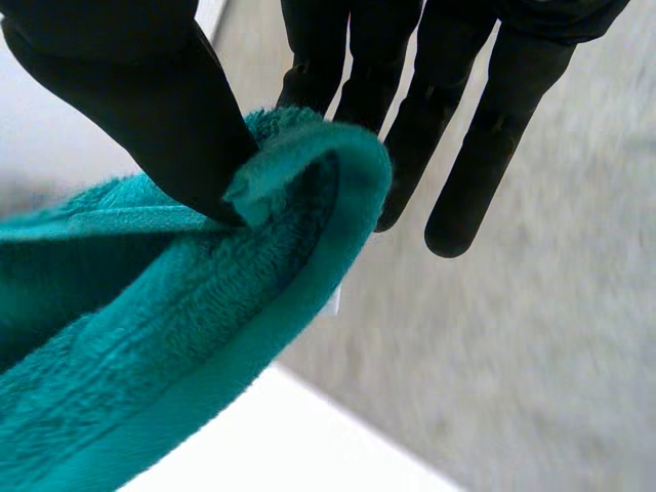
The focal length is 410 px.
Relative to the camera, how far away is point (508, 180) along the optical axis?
599 millimetres

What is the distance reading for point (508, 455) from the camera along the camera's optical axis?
23.87 inches

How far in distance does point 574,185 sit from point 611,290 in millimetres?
152

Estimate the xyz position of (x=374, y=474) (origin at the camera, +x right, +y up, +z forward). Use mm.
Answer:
(73, -335, 580)

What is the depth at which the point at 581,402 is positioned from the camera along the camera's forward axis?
1.835ft

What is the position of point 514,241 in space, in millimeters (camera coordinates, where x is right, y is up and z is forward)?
(282, 2, 599)

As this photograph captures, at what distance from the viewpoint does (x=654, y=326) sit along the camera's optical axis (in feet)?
1.70

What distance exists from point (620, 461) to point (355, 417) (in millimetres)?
376

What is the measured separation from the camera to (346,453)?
0.60 m

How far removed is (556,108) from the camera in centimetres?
56.7

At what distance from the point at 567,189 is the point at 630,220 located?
86mm

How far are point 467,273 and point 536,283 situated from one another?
0.318 ft

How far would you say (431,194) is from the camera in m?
0.65

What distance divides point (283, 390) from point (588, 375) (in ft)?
1.54

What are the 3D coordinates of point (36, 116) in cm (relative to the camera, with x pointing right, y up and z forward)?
(-48.4, 21.3, 67.2)

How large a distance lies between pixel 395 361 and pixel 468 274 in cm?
19.4

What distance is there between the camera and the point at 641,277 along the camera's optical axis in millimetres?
525

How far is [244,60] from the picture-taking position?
0.81 meters
